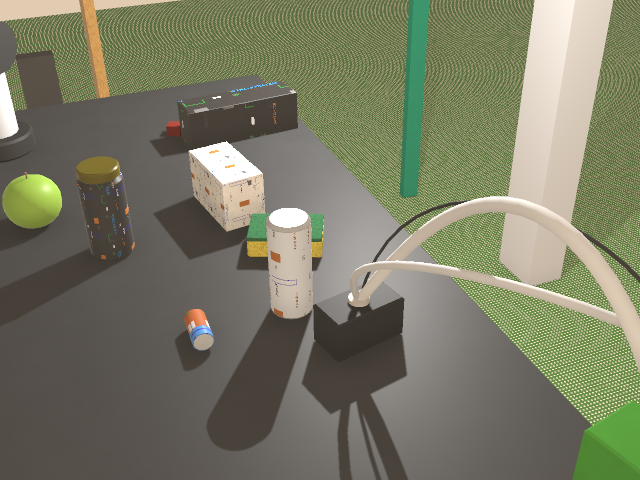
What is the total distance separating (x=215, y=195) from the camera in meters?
1.120

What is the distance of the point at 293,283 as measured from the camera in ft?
2.997

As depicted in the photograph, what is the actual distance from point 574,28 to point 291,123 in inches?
40.59

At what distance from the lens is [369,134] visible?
11.585 feet

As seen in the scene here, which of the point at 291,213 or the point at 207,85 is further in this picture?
the point at 207,85

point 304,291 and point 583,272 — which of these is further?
point 583,272

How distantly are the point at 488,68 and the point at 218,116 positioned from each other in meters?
3.196

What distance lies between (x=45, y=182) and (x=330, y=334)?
0.516m

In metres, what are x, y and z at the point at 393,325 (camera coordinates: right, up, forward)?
(0.087, -0.101, 0.903)

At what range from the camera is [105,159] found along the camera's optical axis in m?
1.025

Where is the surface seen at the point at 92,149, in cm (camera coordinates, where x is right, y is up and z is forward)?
(-40.8, 16.2, 136.6)

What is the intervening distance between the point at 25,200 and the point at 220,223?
0.914 feet

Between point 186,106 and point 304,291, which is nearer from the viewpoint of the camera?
point 304,291

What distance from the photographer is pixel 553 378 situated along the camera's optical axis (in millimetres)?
2143

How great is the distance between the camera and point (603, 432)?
23.07 inches

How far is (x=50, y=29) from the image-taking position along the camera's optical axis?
16.288 ft

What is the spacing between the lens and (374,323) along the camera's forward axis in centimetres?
88.1
